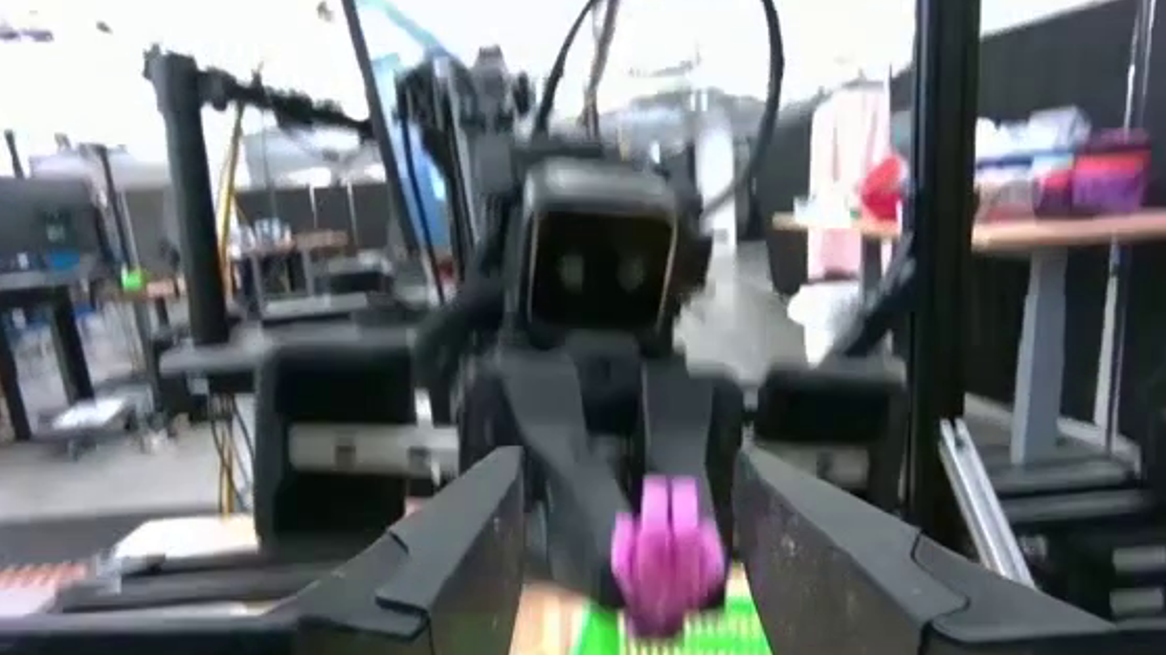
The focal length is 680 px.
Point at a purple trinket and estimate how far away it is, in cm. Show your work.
Pixel: (664, 568)
Edges: (611, 571), (719, 537)
Size in pixels = sqrt((719 - 611)**2 + (571 - 537)**2) = 113 px
Actual size ~ 2.1 cm
Distance = focal length * actual size / size in pixels = 680 * 2.1 / 113 = 12.6 cm
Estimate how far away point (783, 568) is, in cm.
8.8
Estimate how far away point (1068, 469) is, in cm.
63.7
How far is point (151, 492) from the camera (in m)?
3.009
